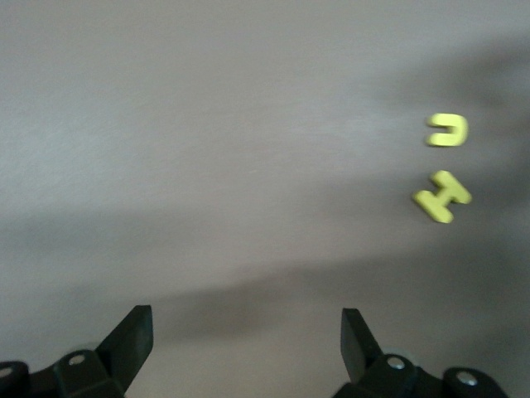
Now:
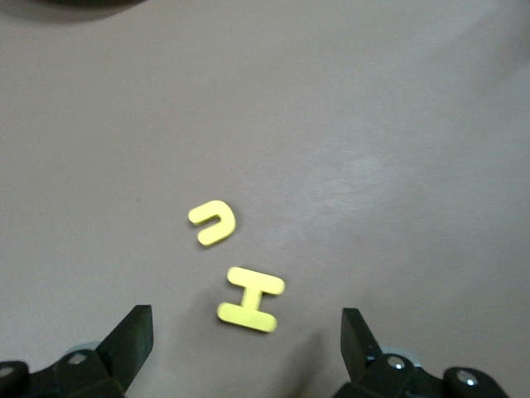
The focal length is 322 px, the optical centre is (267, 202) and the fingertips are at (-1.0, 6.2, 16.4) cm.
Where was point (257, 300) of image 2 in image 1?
[446, 201]
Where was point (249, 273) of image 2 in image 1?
[451, 180]
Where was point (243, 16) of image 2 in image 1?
out of view
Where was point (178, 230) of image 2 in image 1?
[414, 123]
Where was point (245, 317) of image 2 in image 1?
[435, 206]
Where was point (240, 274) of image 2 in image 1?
[444, 177]
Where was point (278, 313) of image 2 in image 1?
[457, 214]
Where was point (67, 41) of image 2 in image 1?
out of view
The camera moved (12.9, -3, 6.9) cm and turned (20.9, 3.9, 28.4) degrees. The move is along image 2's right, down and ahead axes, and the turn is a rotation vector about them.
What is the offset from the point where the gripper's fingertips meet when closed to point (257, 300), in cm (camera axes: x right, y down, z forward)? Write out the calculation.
Same point in image 1: (446, 201)
Lens distortion: small
Without the rotation = (446, 201) rotated by (-20.9, -3.9, -28.4) degrees = (428, 235)
Disparity in x = 428 - 257 = 171 px
Pixels from centre = 428 - 267 = 161 px
Depth = (focal length * move right - pixels from centre * move ahead) / disparity = (322 * 12.9 - 161 * 6.9) / 171 = (4153.8 - 1110.9) / 171 = 3042.9 / 171 = 17.8 cm
Right of the camera = (x - centre x) * depth / focal length = (257 - 267) * 17.8 / 322 = -0.6 cm
Down from the camera = (y - centre y) * depth / focal length = (300 - 202) * 17.8 / 322 = 5.4 cm
From the fingertips = (right, down, depth) - fingertips = (-0.6, 5.4, 17.8) - (-1.0, 6.2, 16.4) = (0.4, -0.8, 1.4) cm
Between the fingers? maybe
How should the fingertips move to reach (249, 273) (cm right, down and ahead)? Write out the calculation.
Same point in image 1: (451, 180)
Lens distortion: small
Without the rotation = (451, 180) rotated by (-20.9, -3.9, -28.4) degrees = (419, 216)
Disparity in x = 419 - 249 = 170 px
Pixels from centre = 419 - 267 = 152 px
Depth = (focal length * move right - pixels from centre * move ahead) / disparity = (322 * 12.9 - 152 * 6.9) / 170 = (4153.8 - 1048.8) / 170 = 3105 / 170 = 18.3 cm
Right of the camera = (x - centre x) * depth / focal length = (249 - 267) * 18.3 / 322 = -1.0 cm
Down from the camera = (y - centre y) * depth / focal length = (273 - 202) * 18.3 / 322 = 4.0 cm
From the fingertips = (right, down, depth) - fingertips = (-1.0, 4.0, 18.3) - (-1.0, 6.2, 16.4) = (0.0, -2.2, 1.9) cm
Between the fingers? no
